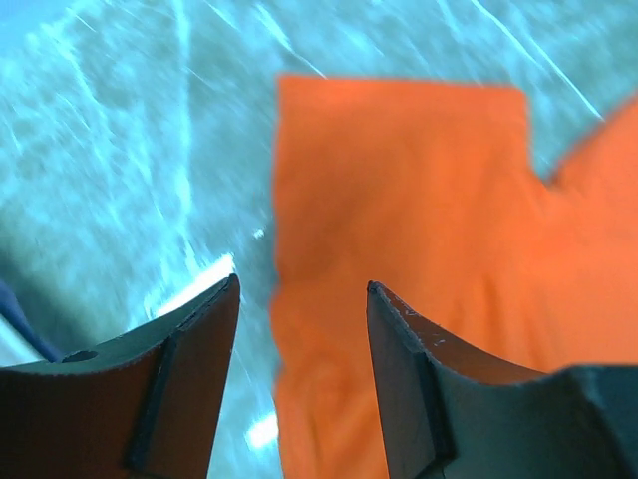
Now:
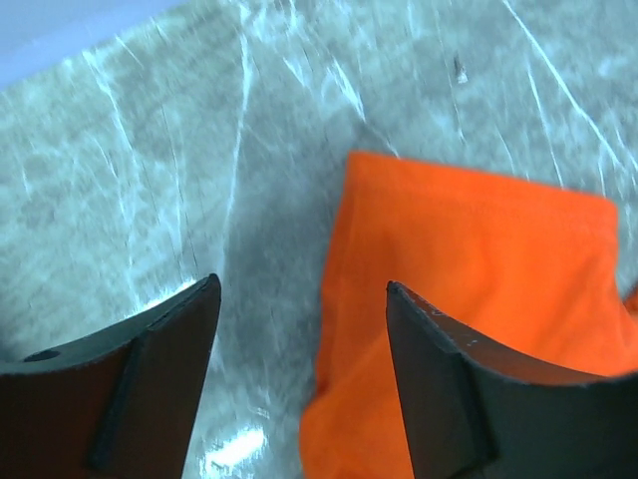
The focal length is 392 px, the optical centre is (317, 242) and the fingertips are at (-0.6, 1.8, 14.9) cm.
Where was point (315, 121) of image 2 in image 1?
[247, 57]
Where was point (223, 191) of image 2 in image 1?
[178, 127]
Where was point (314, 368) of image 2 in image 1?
[276, 270]
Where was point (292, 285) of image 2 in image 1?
[247, 199]
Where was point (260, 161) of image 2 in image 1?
[205, 97]
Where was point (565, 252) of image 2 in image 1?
[483, 140]
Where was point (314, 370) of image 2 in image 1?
[277, 272]
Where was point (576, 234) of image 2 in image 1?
[491, 122]
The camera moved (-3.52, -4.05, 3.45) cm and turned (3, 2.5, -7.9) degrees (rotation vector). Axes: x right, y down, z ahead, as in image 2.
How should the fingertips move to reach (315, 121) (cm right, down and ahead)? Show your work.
Match in image 1: (247, 57)
Lens distortion: small
Corrected for the turn = (247, 57) rotated by (-3, -2.5, 7.9) degrees = (255, 71)
Shift in x = 255 - 315 = -60 px
Pixels from centre = 255 - 317 = -62 px
Depth = (focal length * move right - pixels from centre * move ahead) / shift = (392 * (-3.52) - (-62) * 3.45) / (-60) = (-1379.84 - (-213.9)) / (-60) = -1165.94 / (-60) = 19.4 cm
Right of the camera = (x - centre x) * depth / focal length = (315 - 317) * 19.4 / 392 = -0.1 cm
Down from the camera = (y - centre y) * depth / focal length = (121 - 242) * 19.4 / 392 = -6.0 cm
From the fingertips = (right, down, depth) - fingertips = (-0.1, -6.0, 19.4) - (-0.6, 1.8, 14.9) = (0.5, -7.8, 4.5) cm
Is that point where the fingertips would close? no
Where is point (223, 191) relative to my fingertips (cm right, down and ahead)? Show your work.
Match in image 1: (178, 127)
Lens distortion: small
Corrected for the turn = (178, 127) rotated by (-3, -2.5, 7.9) degrees = (177, 128)
Shift in y = 128 - 191 = -63 px
Pixels from centre = 128 - 242 = -114 px
Depth = (focal length * move down - pixels from centre * move ahead) / shift = (392 * (-4.05) - (-114) * 3.45) / (-63) = (-1587.6 - (-393.3)) / (-63) = -1194.3 / (-63) = 19.0 cm
Right of the camera = (x - centre x) * depth / focal length = (223 - 317) * 19.0 / 392 = -4.6 cm
Down from the camera = (y - centre y) * depth / focal length = (191 - 242) * 19.0 / 392 = -2.5 cm
From the fingertips = (right, down, depth) - fingertips = (-4.6, -2.5, 19.0) - (-0.6, 1.8, 14.9) = (-4.0, -4.3, 4.1) cm
Is that point where the fingertips would close? no
